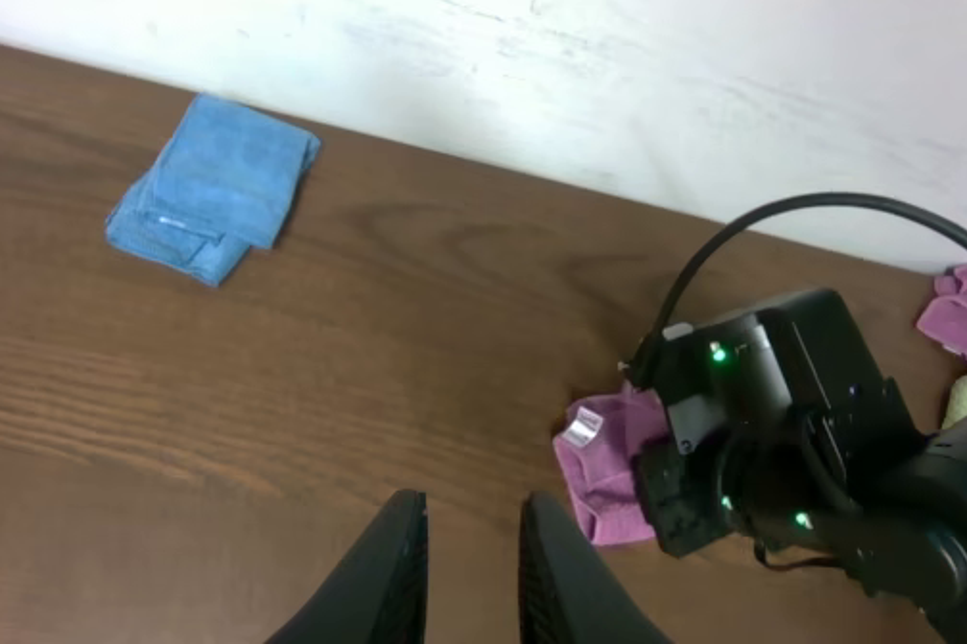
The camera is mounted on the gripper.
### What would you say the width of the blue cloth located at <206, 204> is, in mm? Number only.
110

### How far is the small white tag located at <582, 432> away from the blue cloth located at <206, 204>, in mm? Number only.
354

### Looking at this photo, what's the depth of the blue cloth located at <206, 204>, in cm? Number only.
50.7

